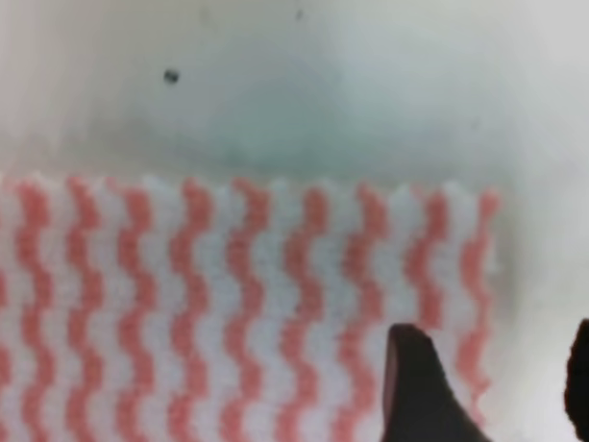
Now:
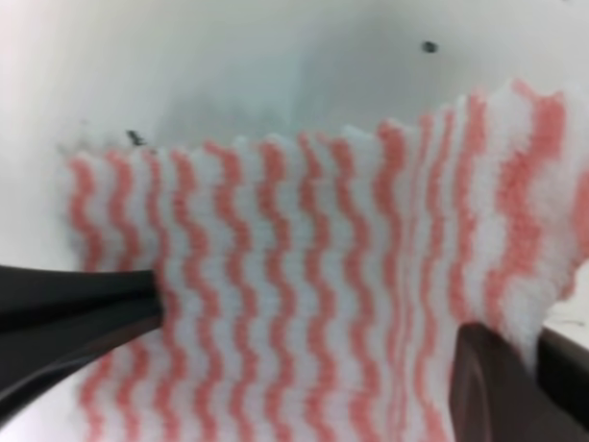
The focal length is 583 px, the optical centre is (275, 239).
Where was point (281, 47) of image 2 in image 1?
[51, 95]
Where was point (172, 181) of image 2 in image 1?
out of view
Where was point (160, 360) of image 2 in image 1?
out of view
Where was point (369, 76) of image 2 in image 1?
[154, 119]
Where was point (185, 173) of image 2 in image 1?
out of view
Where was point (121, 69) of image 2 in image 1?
out of view
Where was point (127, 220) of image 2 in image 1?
out of view
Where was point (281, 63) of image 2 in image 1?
[53, 113]
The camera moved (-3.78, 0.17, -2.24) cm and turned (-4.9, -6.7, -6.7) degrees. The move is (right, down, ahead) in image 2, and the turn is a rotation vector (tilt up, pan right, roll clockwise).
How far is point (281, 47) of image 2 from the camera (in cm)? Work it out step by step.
Same point in image 1: (51, 95)
Lens distortion: small
Corrected for the turn = (51, 95) rotated by (4.9, 6.7, 6.7) degrees = (142, 26)
Parallax in x = 142 - 281 = -139 px
Pixels from centre = 142 - 275 = -133 px
Depth = (focal length * move right - pixels from centre * move ahead) / parallax = (583 * (-3.78) - (-133) * (-2.24)) / (-139) = (-2203.74 - 297.92) / (-139) = -2501.66 / (-139) = 18.0 cm
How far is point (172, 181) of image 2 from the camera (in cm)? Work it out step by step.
Same point in image 1: out of view, so can't triangulate
Depth ≈ 16.6 cm
